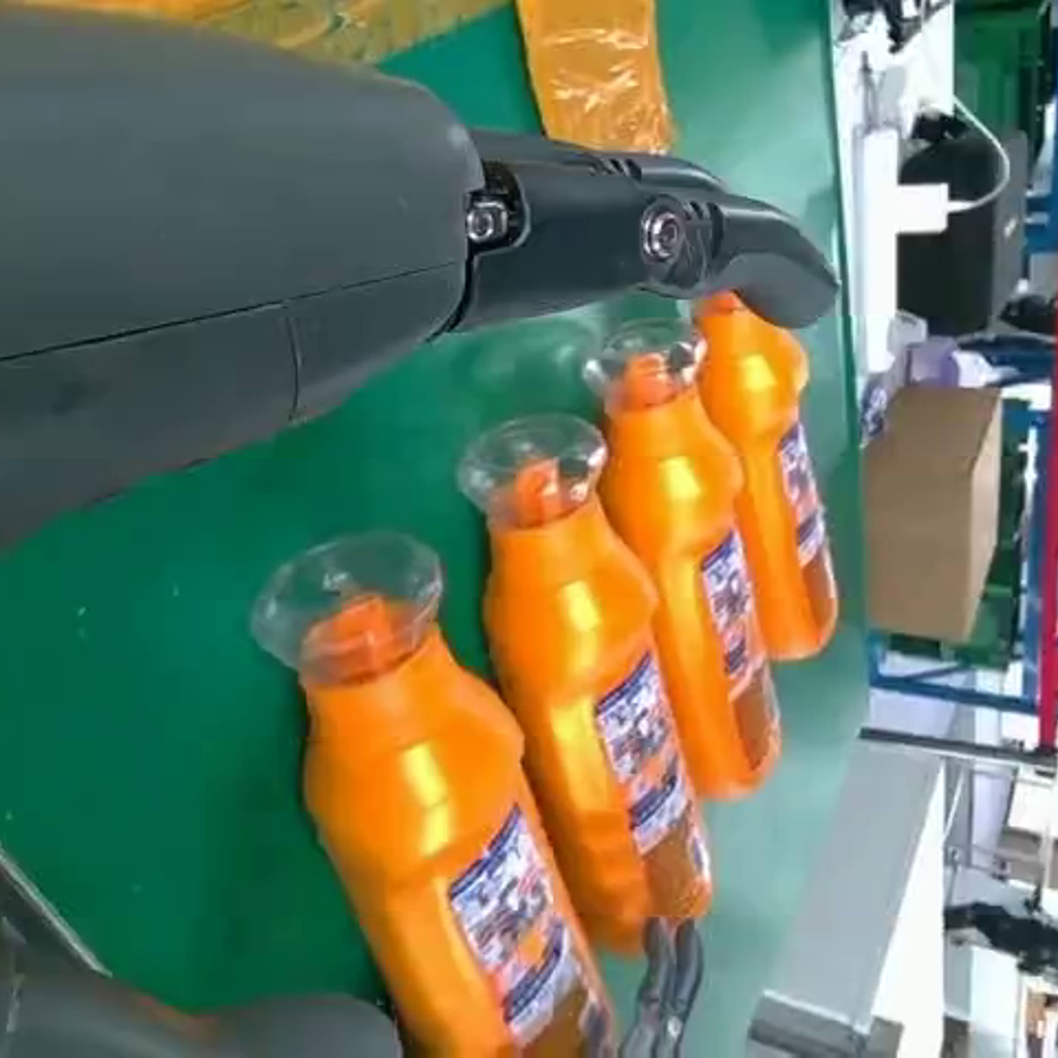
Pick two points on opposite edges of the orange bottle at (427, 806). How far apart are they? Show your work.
Real size ≈ 6.8 cm
Edge pixels: (323, 841), (522, 776)
Size in the image = sqrt((522 - 323)^2 + (841 - 776)^2) = 209 px
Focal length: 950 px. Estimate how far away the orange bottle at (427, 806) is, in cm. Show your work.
Depth = focal length * real size / size in the image = 950 * 6.8 / 209 = 30.9 cm
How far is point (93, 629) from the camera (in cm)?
25.4
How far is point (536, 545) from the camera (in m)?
0.37
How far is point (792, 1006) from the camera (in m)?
1.23
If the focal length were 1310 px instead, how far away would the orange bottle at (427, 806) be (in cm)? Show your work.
Depth = focal length * real size / size in the image = 1310 * 6.8 / 209 = 42.6 cm
